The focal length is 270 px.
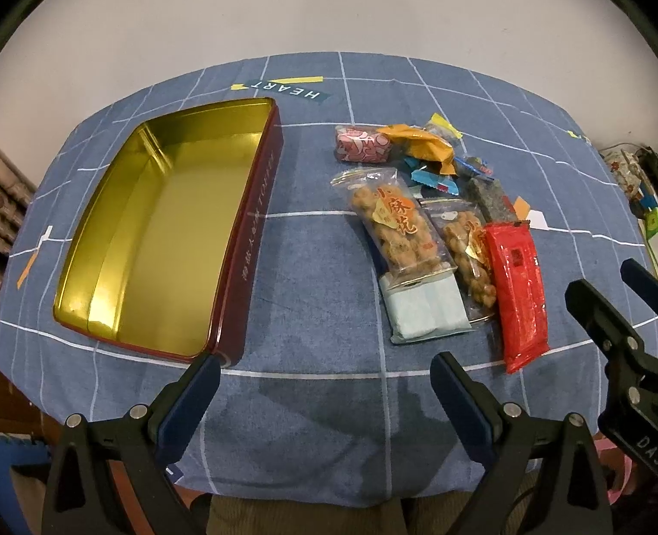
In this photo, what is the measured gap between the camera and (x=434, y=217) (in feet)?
0.61

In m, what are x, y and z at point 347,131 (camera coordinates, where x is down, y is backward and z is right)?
(-0.120, -0.214, 0.017)

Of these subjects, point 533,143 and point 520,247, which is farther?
point 533,143

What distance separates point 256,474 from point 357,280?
0.16m

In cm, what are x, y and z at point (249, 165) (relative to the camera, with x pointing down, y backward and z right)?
(-9.9, -23.8, -7.7)

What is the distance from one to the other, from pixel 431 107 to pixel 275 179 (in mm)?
233

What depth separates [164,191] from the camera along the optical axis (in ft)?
0.75

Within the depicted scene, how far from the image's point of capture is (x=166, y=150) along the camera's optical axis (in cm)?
25.4

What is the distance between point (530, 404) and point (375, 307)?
0.16 meters

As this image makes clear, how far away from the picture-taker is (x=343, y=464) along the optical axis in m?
0.14

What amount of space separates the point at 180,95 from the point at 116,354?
1.317 feet

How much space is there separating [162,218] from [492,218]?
29.3cm

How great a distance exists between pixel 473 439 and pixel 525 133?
1.380 ft

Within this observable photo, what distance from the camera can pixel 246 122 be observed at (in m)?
0.24

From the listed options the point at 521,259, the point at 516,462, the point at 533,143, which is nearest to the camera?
the point at 516,462

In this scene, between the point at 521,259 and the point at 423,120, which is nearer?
the point at 521,259

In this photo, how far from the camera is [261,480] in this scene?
0.13m

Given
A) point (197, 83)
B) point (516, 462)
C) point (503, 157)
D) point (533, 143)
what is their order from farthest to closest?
point (197, 83)
point (533, 143)
point (503, 157)
point (516, 462)

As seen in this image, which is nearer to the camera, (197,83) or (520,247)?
(520,247)

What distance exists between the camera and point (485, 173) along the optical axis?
200 millimetres

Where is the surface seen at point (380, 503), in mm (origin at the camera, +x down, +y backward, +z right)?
(157, -123, 36)

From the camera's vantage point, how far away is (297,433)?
147mm

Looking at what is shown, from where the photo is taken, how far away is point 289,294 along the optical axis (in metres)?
0.19
